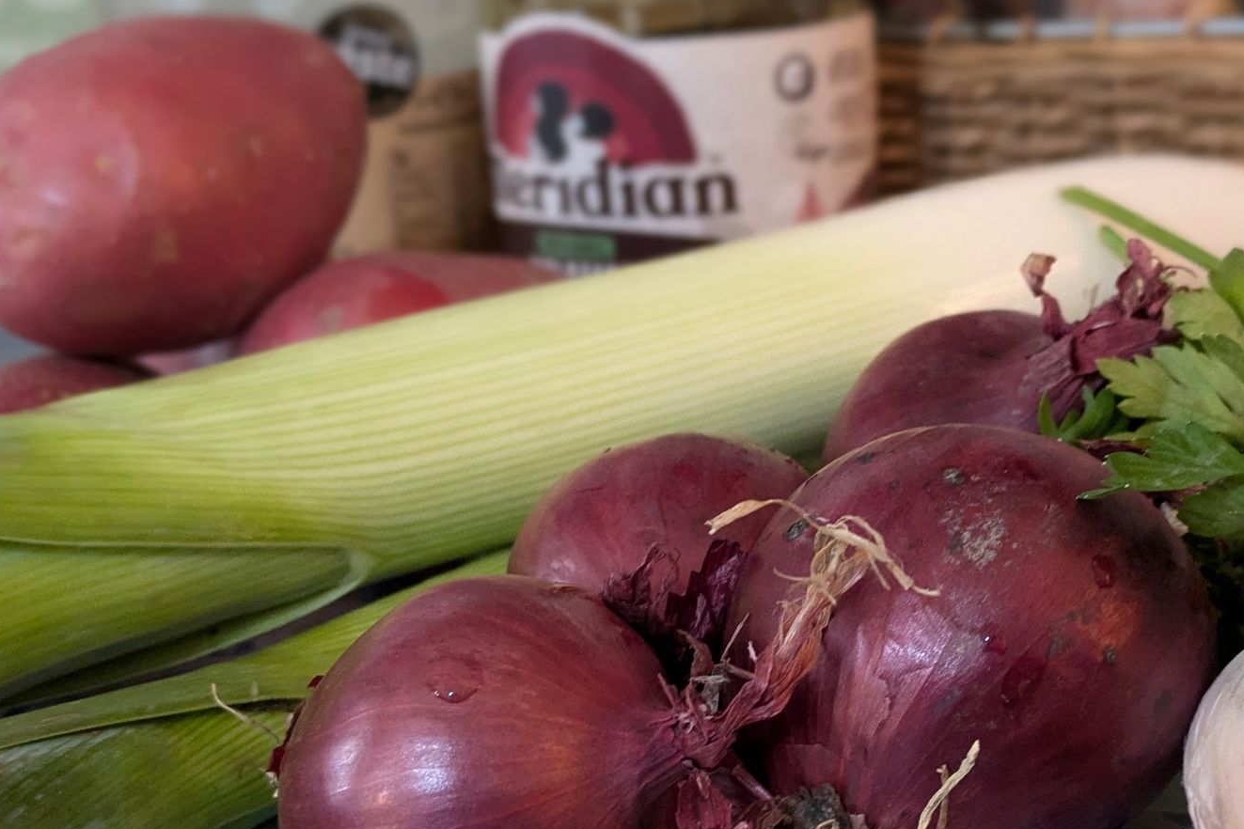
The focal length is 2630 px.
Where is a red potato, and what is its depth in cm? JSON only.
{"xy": [383, 292], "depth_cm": 53.8}
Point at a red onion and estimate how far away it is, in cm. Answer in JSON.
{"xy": [988, 646], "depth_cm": 37.3}
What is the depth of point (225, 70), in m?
0.545
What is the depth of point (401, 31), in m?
0.648
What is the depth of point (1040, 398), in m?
0.431
